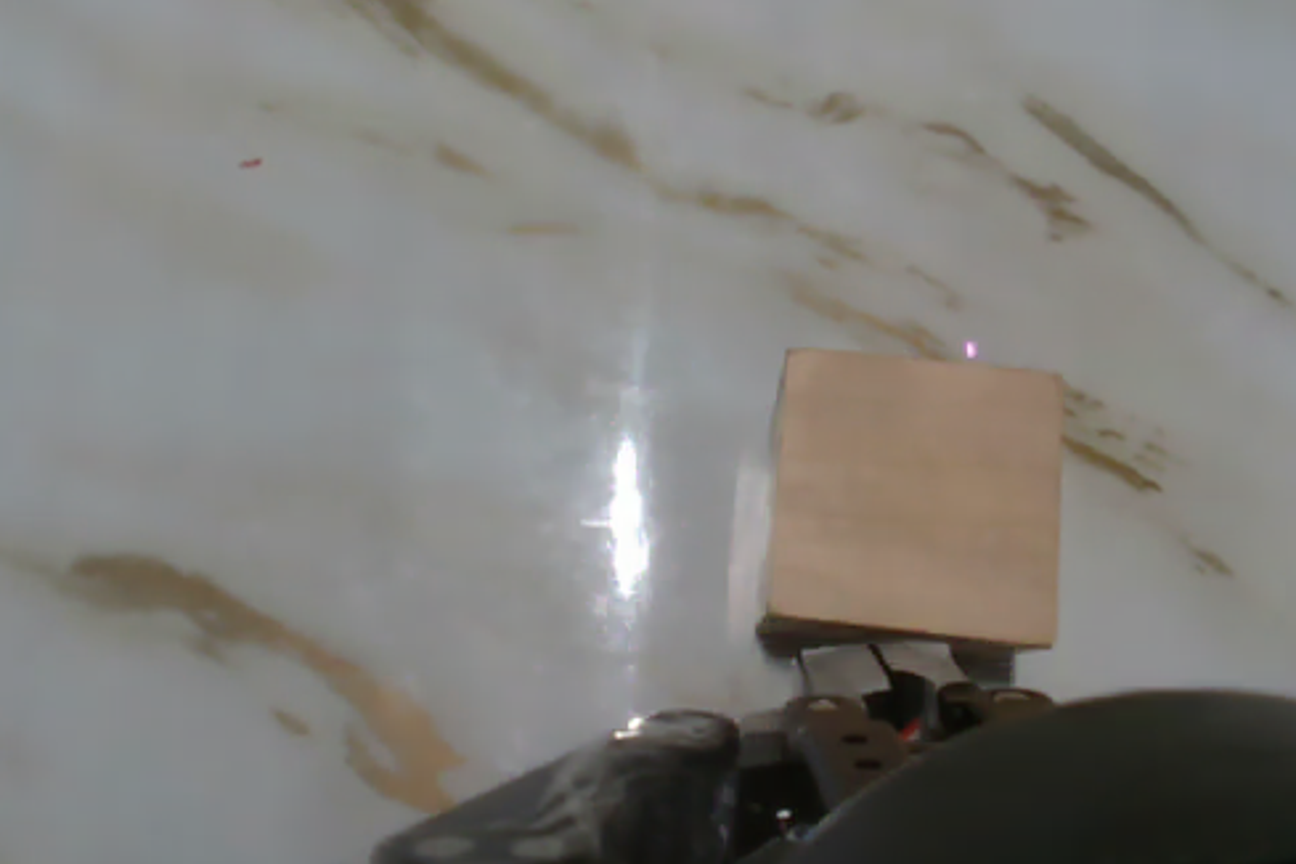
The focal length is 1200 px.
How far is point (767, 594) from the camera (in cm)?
21.0
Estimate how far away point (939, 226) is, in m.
0.274
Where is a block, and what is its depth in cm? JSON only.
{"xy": [918, 441], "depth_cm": 21.3}
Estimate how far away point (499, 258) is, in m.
0.273
